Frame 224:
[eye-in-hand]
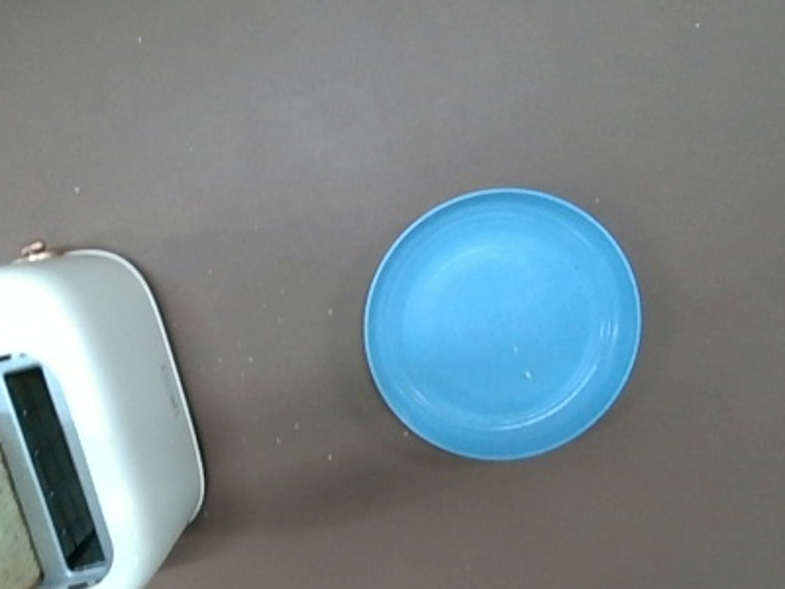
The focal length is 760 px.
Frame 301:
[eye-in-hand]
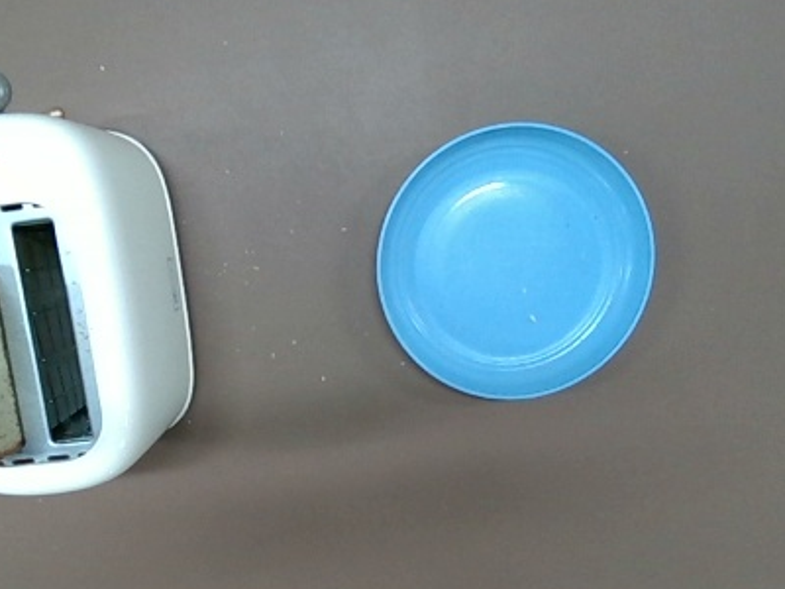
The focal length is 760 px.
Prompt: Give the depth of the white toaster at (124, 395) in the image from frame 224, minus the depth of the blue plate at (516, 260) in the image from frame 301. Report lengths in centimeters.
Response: -9.3 centimetres

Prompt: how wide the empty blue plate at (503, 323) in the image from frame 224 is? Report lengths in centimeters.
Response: 20.1 centimetres

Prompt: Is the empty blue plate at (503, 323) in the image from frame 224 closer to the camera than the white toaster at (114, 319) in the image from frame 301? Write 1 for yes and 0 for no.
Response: 0

